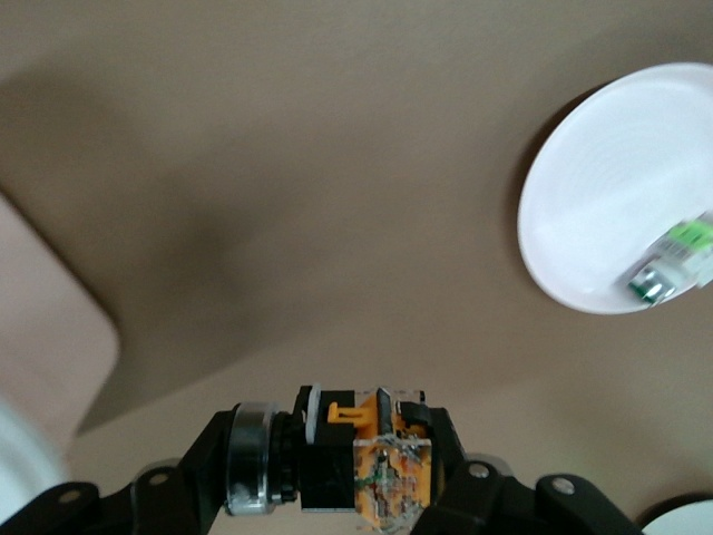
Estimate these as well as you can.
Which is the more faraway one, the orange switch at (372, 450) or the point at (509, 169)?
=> The point at (509, 169)
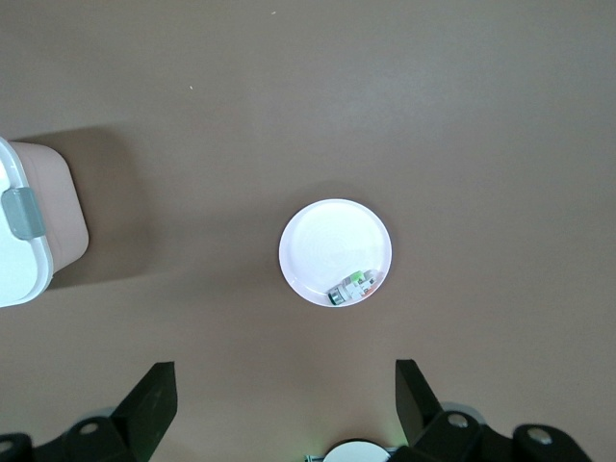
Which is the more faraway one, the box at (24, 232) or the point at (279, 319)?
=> The point at (279, 319)
